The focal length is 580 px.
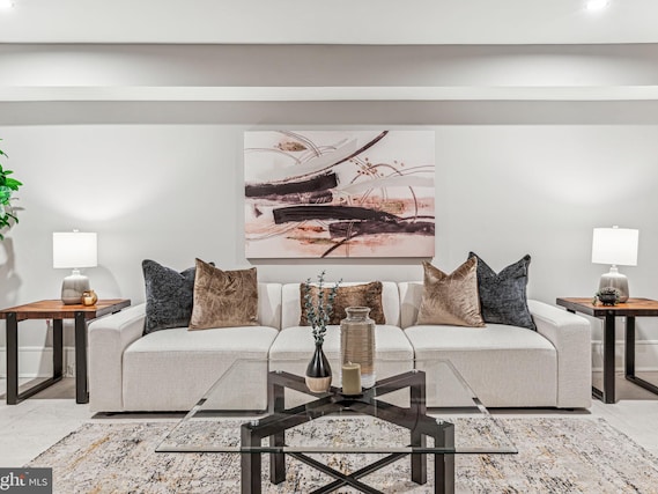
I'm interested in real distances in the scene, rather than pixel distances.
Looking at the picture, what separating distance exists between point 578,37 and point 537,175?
3.41ft

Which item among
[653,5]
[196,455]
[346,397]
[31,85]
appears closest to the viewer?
[346,397]

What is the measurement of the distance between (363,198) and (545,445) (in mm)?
2223

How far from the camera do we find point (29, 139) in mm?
4433

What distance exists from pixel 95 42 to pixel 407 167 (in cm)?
233

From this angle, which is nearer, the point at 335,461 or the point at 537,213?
the point at 335,461

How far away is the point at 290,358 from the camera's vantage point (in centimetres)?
333

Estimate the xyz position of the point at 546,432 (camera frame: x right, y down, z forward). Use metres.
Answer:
(1.15, 0.97, 3.02)

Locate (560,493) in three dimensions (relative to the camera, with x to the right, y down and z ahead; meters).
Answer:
(0.92, 0.98, 2.29)

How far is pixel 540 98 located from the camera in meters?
4.32

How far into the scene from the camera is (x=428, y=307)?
12.7 feet

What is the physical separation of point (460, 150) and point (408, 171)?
436 mm

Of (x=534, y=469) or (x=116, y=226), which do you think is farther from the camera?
(x=116, y=226)

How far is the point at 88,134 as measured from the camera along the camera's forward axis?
443 cm

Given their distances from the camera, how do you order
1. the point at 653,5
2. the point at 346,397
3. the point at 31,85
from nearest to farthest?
the point at 346,397, the point at 653,5, the point at 31,85

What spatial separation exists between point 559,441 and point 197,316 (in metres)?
2.25

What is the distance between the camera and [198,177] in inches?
175

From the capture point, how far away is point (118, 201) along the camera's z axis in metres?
4.44

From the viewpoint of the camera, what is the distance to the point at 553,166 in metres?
4.39

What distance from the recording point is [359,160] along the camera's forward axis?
439 cm

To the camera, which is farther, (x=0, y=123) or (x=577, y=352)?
(x=0, y=123)

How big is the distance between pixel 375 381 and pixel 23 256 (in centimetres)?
328

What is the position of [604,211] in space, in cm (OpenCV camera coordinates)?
(212, -28, 440)
